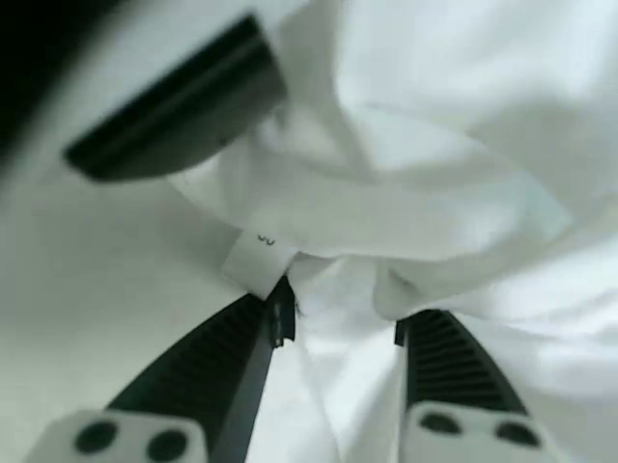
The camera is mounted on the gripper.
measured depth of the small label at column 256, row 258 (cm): 14
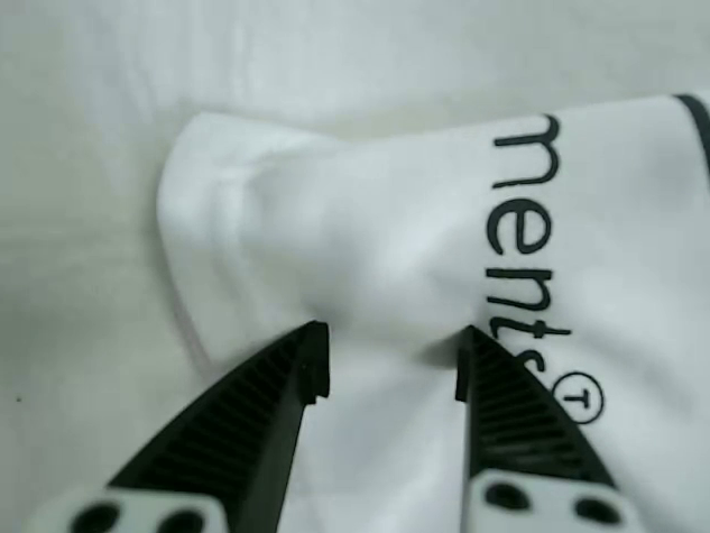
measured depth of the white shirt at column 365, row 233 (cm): 12
